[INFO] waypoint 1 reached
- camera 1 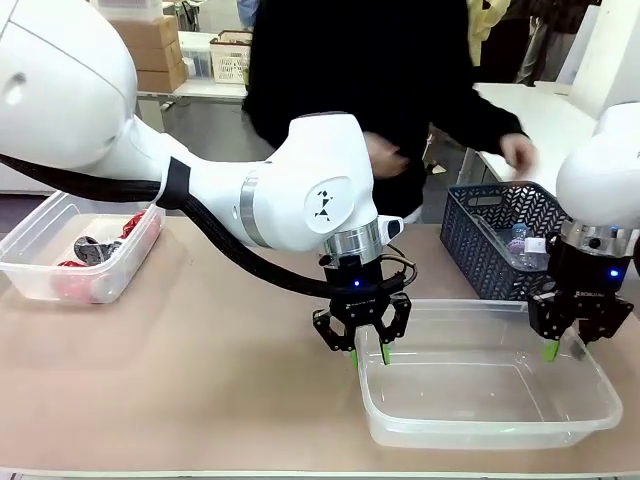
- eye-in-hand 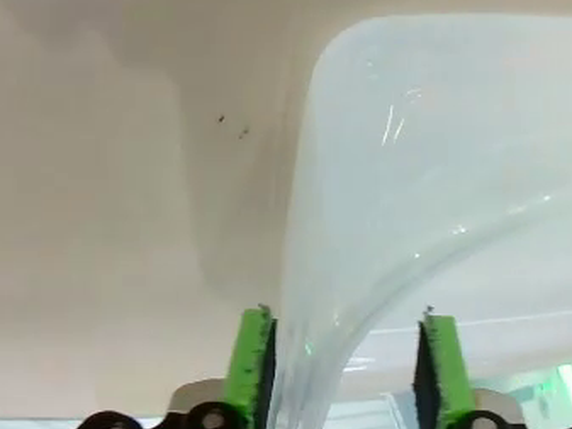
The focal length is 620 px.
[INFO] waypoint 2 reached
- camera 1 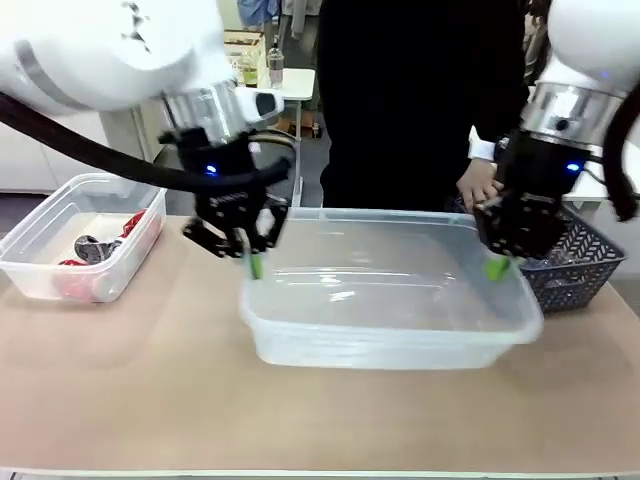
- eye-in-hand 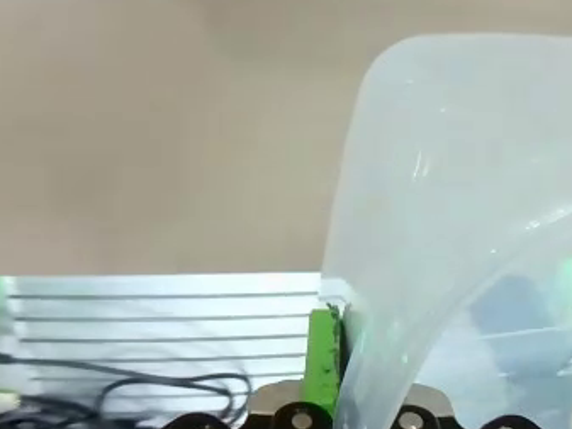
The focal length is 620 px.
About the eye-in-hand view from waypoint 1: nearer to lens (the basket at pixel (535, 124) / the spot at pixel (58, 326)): basket at pixel (535, 124)
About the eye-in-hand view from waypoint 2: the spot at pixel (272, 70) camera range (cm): 32.9
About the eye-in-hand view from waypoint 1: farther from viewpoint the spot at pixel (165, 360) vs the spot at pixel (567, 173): spot at pixel (165, 360)
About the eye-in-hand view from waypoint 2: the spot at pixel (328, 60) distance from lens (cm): 33.1
